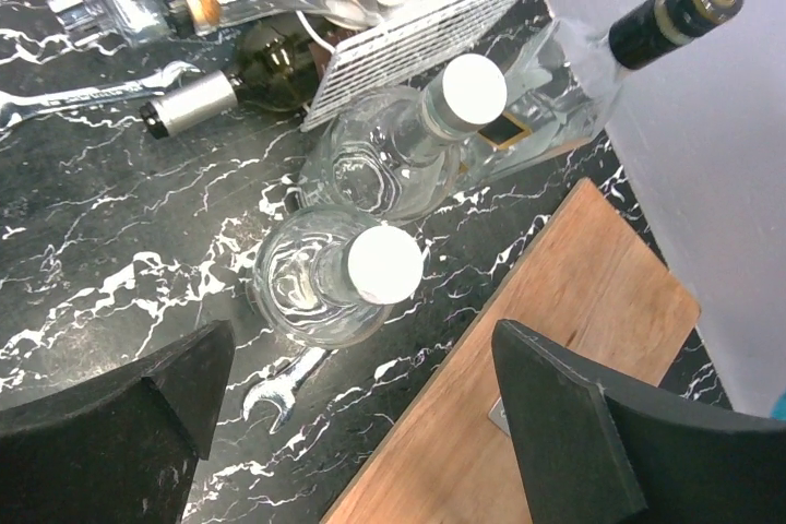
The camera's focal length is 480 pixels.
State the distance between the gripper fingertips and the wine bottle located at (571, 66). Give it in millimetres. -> 216 mm
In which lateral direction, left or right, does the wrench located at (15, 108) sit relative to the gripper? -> left
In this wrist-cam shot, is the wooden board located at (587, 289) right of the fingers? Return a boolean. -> true
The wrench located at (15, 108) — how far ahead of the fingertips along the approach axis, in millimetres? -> 251 mm
